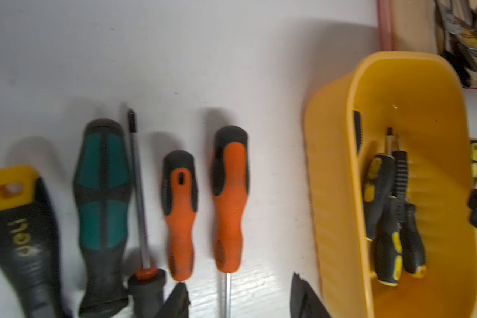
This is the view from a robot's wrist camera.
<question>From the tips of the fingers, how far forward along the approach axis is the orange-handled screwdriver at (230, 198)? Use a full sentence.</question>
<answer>The approach depth from the fingertips to the orange-handled screwdriver at (230, 198) is about 8 centimeters.</answer>
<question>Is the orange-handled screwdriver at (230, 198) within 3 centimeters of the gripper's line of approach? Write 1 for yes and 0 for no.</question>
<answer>1</answer>
